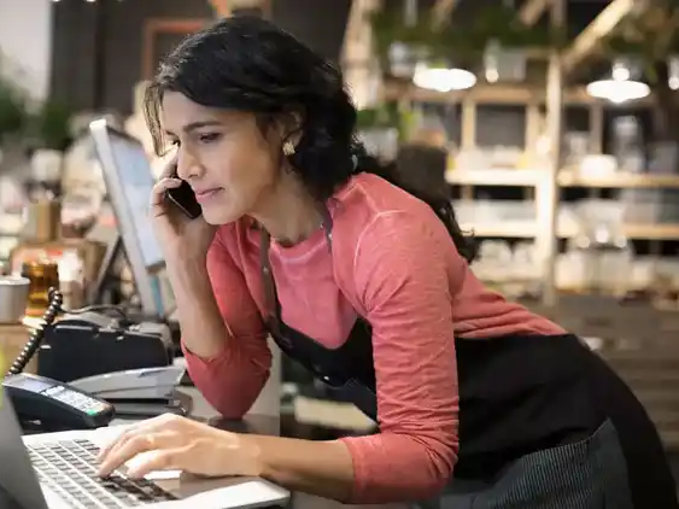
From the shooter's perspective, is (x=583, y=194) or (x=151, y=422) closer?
(x=151, y=422)

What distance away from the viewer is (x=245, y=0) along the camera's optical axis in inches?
105

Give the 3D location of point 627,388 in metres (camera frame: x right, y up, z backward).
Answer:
(0.40, -0.19, -1.33)

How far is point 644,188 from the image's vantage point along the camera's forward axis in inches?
200

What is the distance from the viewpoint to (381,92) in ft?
16.0

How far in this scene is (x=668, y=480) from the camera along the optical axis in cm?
127

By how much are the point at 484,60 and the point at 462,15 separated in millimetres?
1240

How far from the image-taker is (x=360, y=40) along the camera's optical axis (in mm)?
5205

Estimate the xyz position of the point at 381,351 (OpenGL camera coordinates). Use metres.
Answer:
(0.05, -0.11, -1.09)

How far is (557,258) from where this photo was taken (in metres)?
4.91

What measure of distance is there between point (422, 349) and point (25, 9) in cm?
561

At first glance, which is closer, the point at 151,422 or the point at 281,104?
the point at 151,422

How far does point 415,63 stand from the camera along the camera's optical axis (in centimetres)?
456

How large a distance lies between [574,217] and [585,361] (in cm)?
386

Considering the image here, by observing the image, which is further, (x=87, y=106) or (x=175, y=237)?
(x=87, y=106)

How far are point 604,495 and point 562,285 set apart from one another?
3745 millimetres

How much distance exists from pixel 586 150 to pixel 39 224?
364cm

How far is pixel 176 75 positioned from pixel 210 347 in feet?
1.43

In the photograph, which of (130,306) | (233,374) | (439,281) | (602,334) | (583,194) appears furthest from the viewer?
(583,194)

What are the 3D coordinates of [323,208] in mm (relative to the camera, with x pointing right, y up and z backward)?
(-21, 61, -1237)

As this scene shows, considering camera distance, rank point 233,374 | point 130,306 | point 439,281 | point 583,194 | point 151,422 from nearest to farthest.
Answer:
point 151,422 → point 439,281 → point 233,374 → point 130,306 → point 583,194

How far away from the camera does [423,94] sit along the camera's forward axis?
5.01m

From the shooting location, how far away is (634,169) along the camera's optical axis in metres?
5.03
